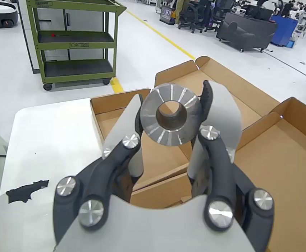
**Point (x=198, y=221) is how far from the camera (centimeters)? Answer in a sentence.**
Measured from the camera, point (x=198, y=221) is 6.2 cm away.

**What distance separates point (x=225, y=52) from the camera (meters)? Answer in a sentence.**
The estimated depth of point (x=225, y=52) from the camera is 2.610 m.

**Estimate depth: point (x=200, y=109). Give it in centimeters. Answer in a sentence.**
Relative to the camera, point (x=200, y=109) sits at a depth of 10.7 cm.

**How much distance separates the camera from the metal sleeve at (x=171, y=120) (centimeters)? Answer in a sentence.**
The depth of the metal sleeve at (x=171, y=120) is 11.7 cm.

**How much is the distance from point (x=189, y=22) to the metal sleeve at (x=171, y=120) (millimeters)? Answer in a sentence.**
Going straight from point (x=189, y=22) to the metal sleeve at (x=171, y=120) covers 3803 mm.

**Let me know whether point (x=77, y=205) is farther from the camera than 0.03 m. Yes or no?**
yes

